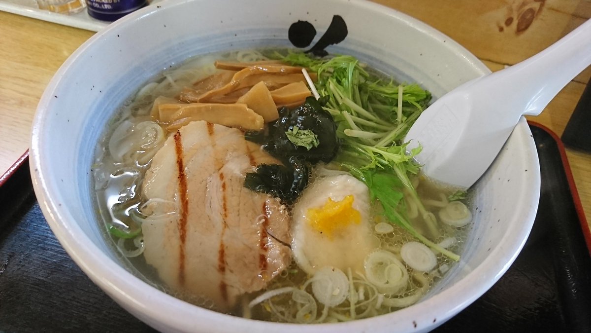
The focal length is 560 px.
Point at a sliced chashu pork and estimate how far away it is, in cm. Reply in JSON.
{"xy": [213, 217], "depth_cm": 23.6}
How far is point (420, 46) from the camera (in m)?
0.29
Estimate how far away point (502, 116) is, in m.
0.23
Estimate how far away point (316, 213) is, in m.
0.24
